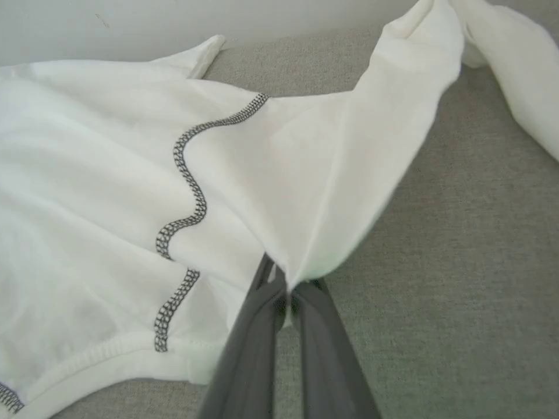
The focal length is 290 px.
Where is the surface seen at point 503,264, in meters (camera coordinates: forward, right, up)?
(0.128, 0.104, -0.026)

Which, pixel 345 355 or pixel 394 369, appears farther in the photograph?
pixel 394 369

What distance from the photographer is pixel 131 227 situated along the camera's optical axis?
0.164 meters

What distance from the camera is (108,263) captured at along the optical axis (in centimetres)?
16.2

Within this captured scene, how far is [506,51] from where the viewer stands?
0.159 meters

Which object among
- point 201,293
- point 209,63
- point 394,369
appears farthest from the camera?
point 209,63

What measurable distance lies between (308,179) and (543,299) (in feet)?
0.391

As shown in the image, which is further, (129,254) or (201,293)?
(129,254)

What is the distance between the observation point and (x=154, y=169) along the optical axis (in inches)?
6.95

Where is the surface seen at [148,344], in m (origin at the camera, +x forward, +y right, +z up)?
(0.141, -0.064, -0.066)

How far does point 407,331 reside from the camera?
0.409ft

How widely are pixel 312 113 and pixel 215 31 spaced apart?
266 millimetres

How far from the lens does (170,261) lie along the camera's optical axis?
156mm

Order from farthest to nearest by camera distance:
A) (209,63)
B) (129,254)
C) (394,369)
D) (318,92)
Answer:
(209,63)
(318,92)
(129,254)
(394,369)

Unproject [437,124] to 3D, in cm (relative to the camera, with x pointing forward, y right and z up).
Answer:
(17.0, 9.6, 5.2)

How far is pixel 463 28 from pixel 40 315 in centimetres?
30.7

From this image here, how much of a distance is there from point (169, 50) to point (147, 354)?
0.388m

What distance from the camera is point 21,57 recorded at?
15.98 inches

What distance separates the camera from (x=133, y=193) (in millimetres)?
176

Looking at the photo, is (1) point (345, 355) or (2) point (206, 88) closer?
(1) point (345, 355)

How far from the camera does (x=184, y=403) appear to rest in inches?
5.22

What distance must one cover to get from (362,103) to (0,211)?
25.1cm

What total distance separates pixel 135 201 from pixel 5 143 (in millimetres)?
149
